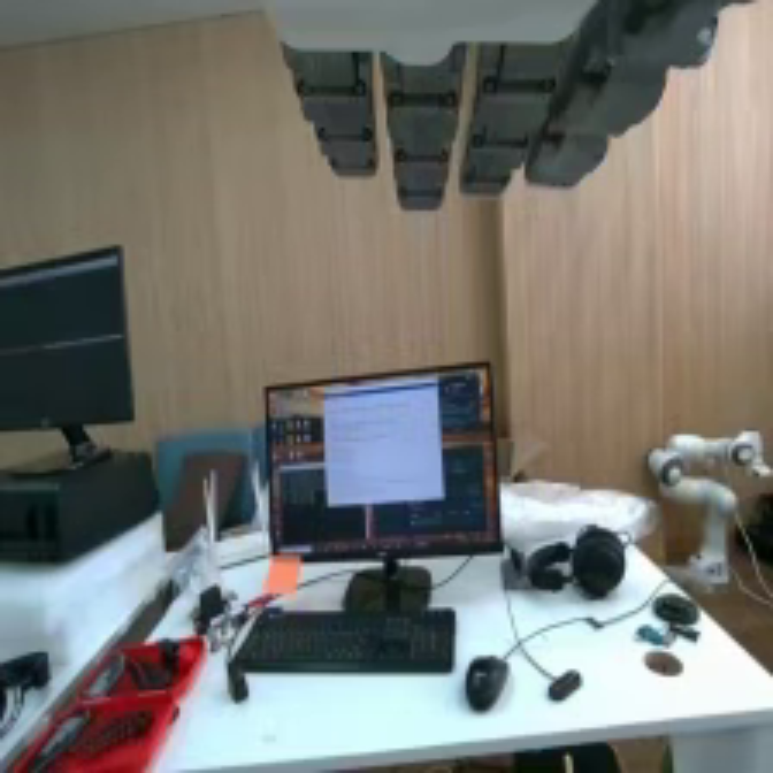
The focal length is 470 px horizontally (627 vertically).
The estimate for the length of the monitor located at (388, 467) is 53 centimetres.
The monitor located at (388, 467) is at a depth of 110 centimetres.
